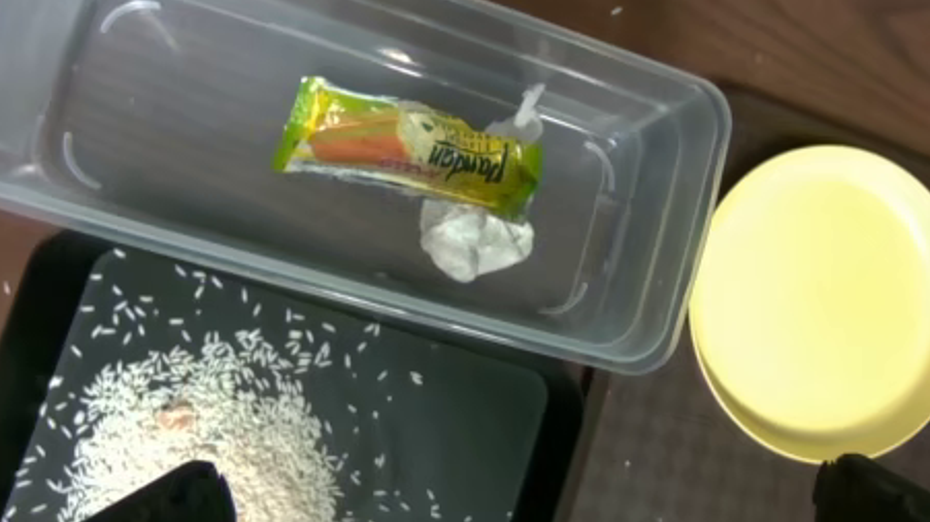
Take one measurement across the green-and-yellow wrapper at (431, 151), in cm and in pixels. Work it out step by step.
Physical size: about 13.2 cm
Endpoints: (289, 121), (539, 175)
Size in the image = sqrt((539 - 289)^2 + (175 - 121)^2) = 256 px
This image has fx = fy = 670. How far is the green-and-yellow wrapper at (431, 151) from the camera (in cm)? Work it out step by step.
Depth = focal length * physical size / size in the image = 670 * 13.2 / 256 = 34.5 cm
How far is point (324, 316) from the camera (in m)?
0.360
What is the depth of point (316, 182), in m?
0.362
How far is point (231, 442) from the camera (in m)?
0.348
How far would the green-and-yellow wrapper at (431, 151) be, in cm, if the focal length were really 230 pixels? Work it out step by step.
Depth = focal length * physical size / size in the image = 230 * 13.2 / 256 = 11.9 cm
